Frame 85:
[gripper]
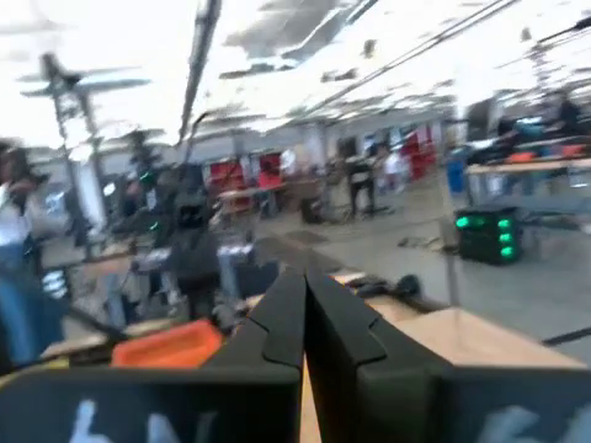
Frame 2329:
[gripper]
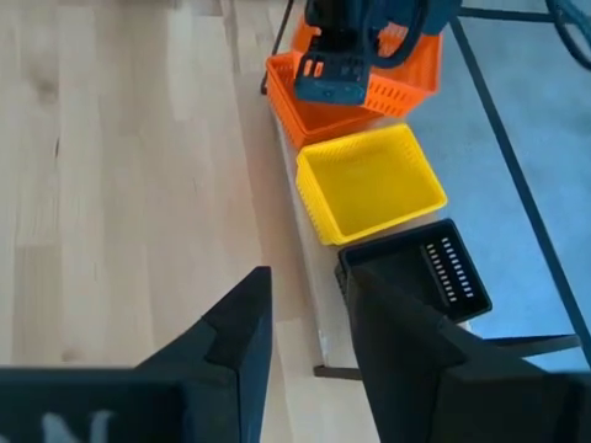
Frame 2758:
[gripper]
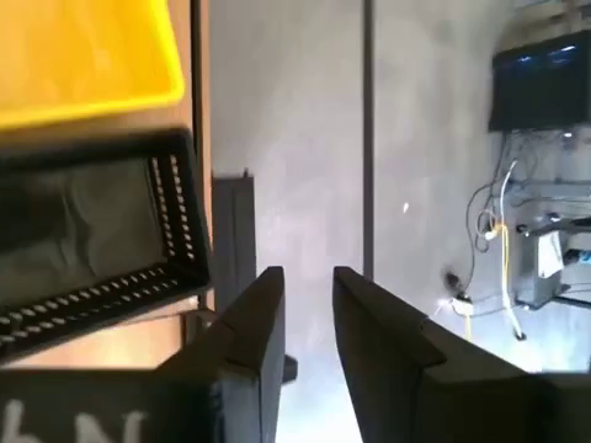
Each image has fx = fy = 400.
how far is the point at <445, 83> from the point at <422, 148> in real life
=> The direct distance between the point at <422, 148> and the point at <445, 83> works out to 37.8 cm.
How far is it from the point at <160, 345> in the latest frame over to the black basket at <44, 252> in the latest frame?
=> The distance from the point at <160, 345> in the latest frame to the black basket at <44, 252> in the latest frame is 11.5 cm.
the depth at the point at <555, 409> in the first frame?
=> The z-distance from the camera to the point at <555, 409> in the first frame is 3.6 cm.
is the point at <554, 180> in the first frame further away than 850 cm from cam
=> No.
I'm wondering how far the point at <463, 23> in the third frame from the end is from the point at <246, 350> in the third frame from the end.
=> Taking depth into account, the point at <246, 350> in the third frame from the end and the point at <463, 23> in the third frame from the end are 545.9 cm apart.
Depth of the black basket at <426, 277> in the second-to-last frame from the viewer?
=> From the lens, the black basket at <426, 277> in the second-to-last frame is about 51.3 cm away.
